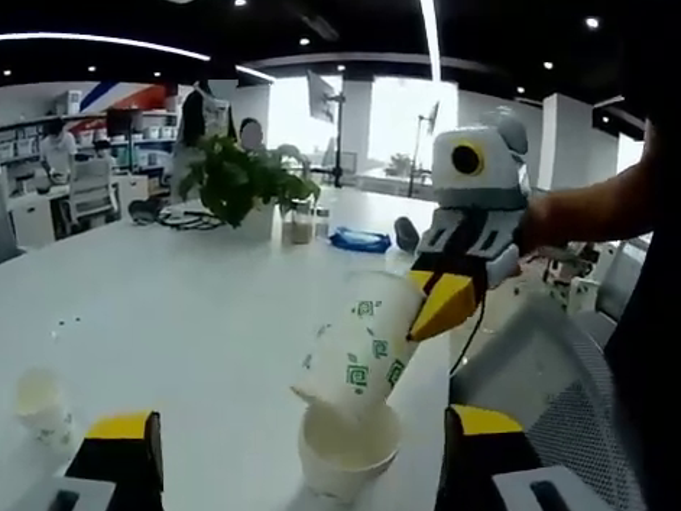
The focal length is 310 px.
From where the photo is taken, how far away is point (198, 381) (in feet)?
1.094

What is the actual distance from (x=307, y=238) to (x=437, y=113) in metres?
2.516

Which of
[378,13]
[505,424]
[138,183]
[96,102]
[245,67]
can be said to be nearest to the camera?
[505,424]

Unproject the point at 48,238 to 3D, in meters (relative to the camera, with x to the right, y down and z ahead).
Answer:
(-2.522, -0.195, 1.747)

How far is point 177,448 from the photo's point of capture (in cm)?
23.4

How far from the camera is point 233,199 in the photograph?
2.590ft

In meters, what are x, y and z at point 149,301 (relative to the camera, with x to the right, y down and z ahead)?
(-0.357, 0.085, 0.489)

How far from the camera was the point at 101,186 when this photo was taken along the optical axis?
7.288 feet

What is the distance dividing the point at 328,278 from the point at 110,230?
835mm

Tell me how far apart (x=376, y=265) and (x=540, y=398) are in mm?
550

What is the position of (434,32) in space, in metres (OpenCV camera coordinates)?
(1.176, -2.554, 2.719)

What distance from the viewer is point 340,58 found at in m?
4.700

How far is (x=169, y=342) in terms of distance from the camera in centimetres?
39.4

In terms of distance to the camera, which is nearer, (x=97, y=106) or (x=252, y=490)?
(x=252, y=490)

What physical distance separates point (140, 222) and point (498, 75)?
5.522 m

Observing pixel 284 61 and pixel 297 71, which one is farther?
pixel 297 71

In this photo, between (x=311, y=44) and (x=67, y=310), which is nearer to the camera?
(x=67, y=310)

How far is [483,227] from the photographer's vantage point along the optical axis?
21.4 cm

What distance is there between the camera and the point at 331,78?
17.887 ft

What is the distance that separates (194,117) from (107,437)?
1633 millimetres

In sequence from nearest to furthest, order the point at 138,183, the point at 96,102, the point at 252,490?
1. the point at 252,490
2. the point at 138,183
3. the point at 96,102

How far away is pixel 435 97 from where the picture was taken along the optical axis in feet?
16.180

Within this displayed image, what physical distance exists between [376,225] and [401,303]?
1.030 m
